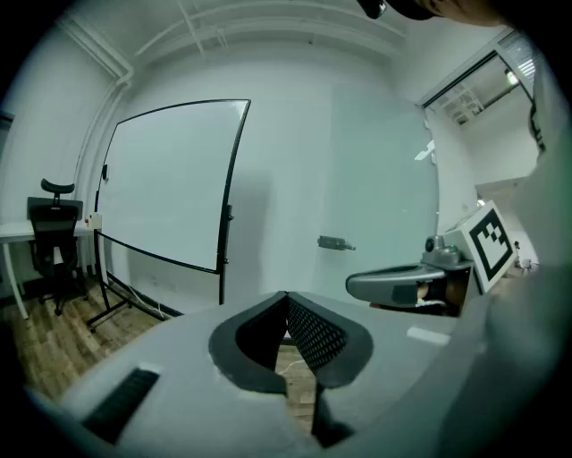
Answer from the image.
So how far away from us is the spot at (333, 256) in this picture? Round it. -> About 0.91 m.
Verify: the spot at (293, 318) has smaller depth from the camera than the spot at (209, 295). Answer yes or no. -> Yes.
I wonder if the spot at (181, 167) is further away from the camera than the spot at (360, 337). Answer yes or no. -> Yes.
Now determine: the spot at (223, 154) or the spot at (248, 288), which is farther from the camera? -> The spot at (248, 288).
Work out how far the spot at (360, 337) is from the spot at (248, 288). Round it. -> About 1.08 m.
